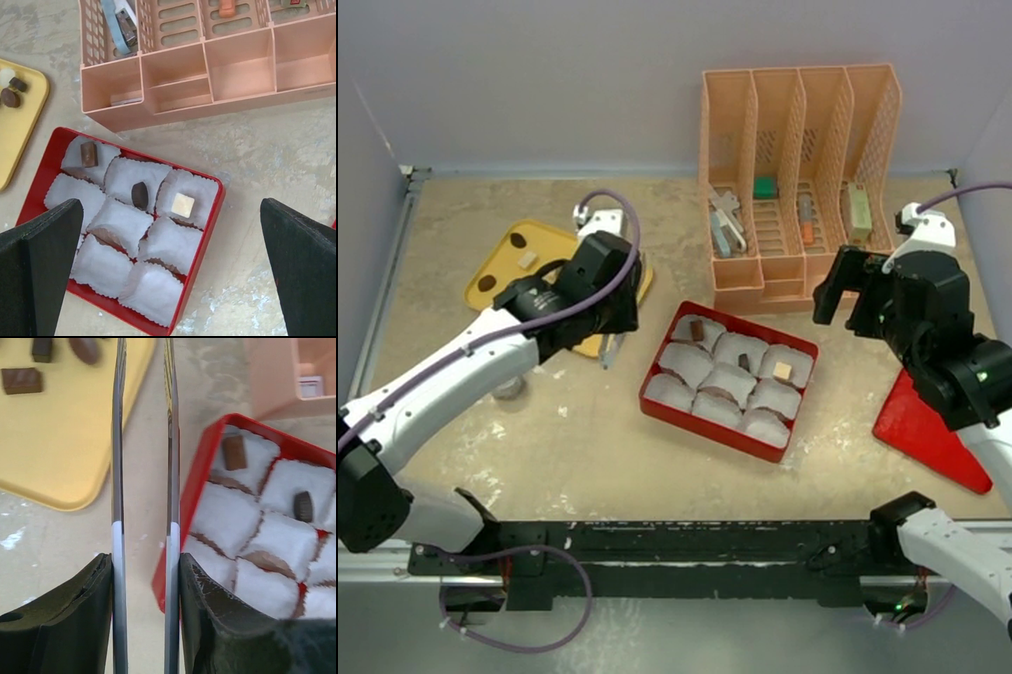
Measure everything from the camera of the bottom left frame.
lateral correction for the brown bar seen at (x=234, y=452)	Right
